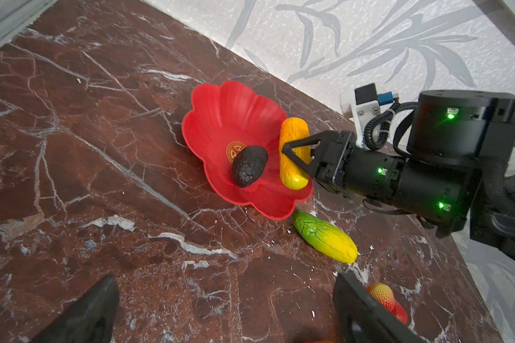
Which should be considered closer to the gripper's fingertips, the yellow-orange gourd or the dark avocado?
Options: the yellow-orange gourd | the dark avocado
the dark avocado
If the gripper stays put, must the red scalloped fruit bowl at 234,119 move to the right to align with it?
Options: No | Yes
No
